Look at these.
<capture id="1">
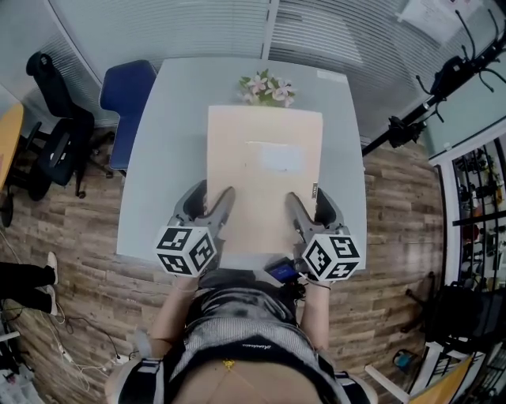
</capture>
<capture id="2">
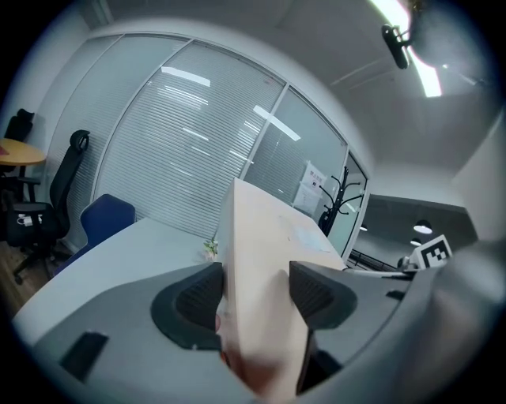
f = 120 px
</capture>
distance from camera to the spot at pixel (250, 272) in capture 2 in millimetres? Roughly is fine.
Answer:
89 mm
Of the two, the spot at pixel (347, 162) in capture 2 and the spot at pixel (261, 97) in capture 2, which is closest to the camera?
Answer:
the spot at pixel (261, 97) in capture 2
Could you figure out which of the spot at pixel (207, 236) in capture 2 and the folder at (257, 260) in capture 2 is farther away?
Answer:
the spot at pixel (207, 236) in capture 2
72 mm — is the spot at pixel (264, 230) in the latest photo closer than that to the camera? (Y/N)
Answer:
N
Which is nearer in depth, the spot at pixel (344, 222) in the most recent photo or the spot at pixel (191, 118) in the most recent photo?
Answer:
the spot at pixel (191, 118) in the most recent photo
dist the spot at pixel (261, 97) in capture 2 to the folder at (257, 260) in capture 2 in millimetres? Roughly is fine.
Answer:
1218 mm
